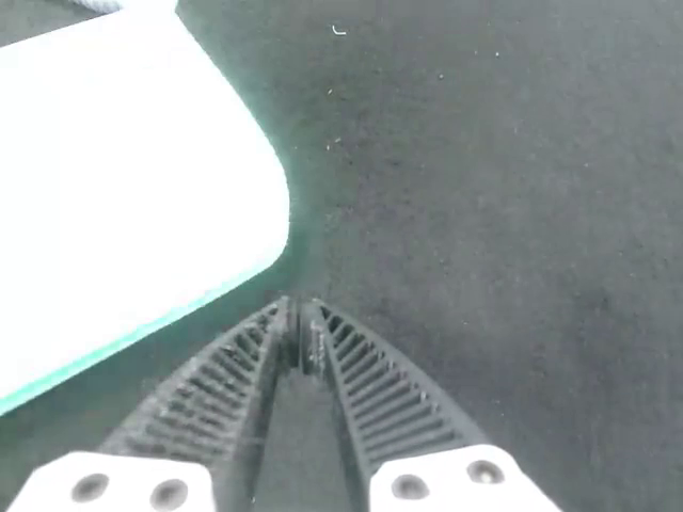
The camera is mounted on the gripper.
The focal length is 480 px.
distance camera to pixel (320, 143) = 0.220 m
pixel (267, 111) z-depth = 0.225 m
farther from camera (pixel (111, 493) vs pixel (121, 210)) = pixel (121, 210)
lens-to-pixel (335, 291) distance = 0.190 m
